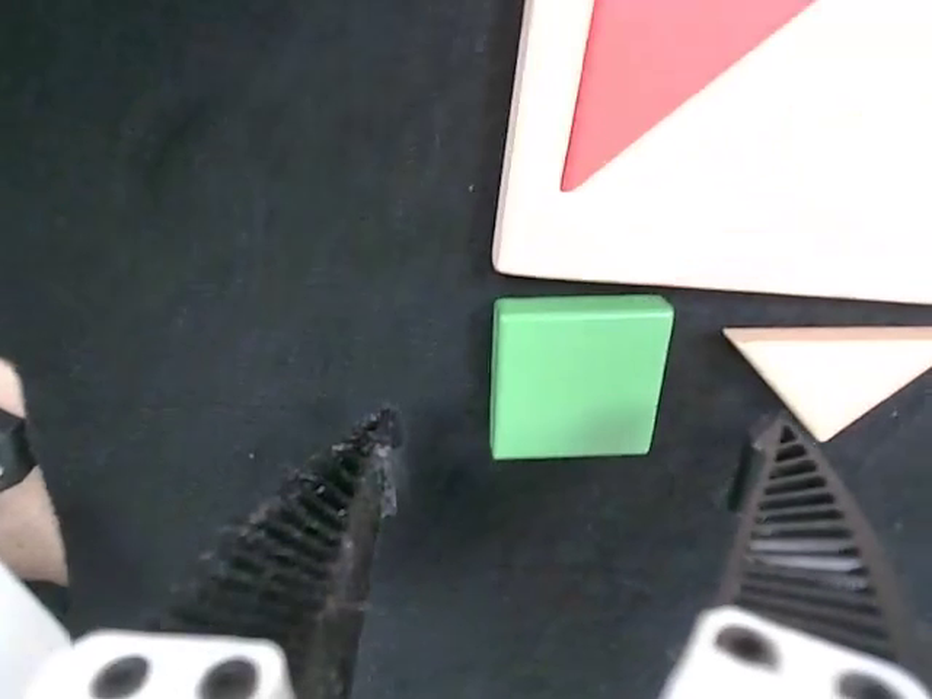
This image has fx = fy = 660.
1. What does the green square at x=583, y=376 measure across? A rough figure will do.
4 centimetres
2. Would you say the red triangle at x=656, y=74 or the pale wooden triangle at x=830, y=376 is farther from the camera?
The pale wooden triangle
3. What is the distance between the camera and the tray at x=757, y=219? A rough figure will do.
14 centimetres
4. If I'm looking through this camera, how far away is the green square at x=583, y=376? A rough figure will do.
14 centimetres
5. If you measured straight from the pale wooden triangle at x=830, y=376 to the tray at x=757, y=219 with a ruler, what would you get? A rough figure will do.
4 centimetres
